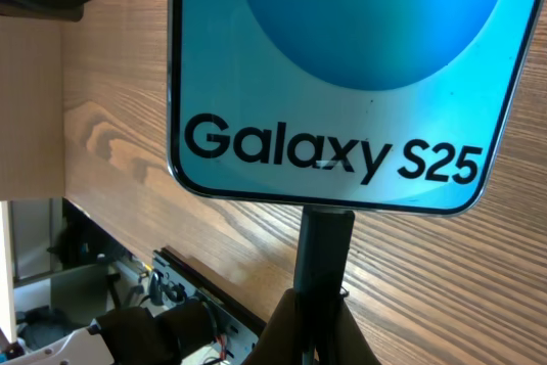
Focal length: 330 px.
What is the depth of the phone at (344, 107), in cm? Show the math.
Real span ≈ 6.8 cm
Edges: (168, 107), (509, 107)
Apparent span = 509 − 168 = 341 px
Distance from the camera = focal length × real span ÷ apparent span = 330 × 6.8 ÷ 341 = 6.6 cm
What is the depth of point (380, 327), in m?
0.319
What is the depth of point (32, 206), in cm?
193.3
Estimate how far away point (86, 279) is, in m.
2.314
